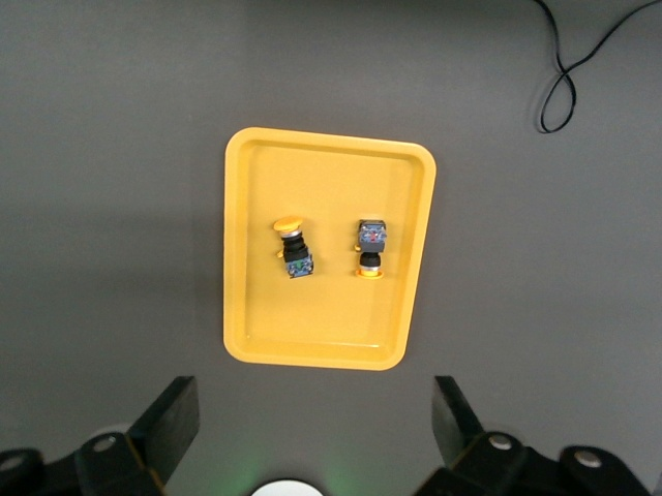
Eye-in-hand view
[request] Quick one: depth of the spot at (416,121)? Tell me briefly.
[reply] 51.6 cm or so.
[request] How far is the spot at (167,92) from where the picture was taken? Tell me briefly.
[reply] 49.7 cm from the camera.
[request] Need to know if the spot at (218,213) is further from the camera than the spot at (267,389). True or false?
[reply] False
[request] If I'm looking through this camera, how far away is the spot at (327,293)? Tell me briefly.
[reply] The spot at (327,293) sits about 58.6 cm away.
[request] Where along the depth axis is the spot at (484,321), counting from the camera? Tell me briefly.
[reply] Its depth is about 61.1 cm.
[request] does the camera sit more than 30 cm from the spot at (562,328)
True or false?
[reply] True
